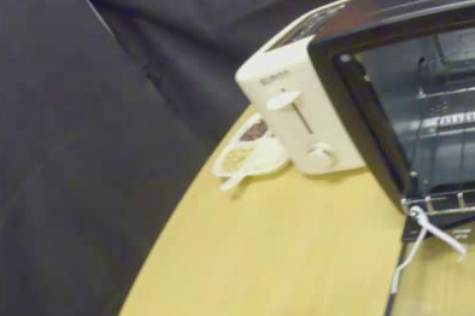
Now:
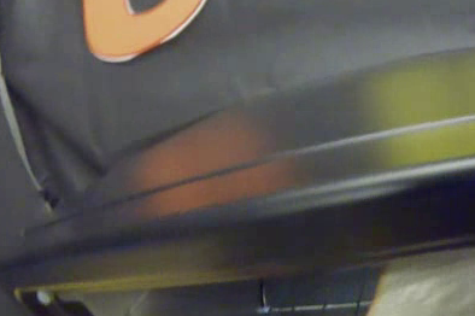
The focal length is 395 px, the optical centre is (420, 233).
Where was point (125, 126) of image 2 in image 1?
[232, 6]
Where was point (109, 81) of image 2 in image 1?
out of view
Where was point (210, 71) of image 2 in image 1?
out of view
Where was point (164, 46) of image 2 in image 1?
out of view
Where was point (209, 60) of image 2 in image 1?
out of view
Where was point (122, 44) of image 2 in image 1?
out of view
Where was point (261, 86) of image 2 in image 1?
out of view
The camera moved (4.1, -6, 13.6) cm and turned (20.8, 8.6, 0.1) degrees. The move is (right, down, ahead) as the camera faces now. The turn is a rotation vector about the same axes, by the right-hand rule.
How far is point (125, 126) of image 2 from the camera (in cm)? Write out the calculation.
Same point in image 1: (232, 6)
Lens distortion: too large to triangulate
Depth ≈ 47.1 cm
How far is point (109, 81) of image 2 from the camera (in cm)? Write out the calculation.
Same point in image 1: out of view, so can't triangulate
Depth ≈ 43.5 cm
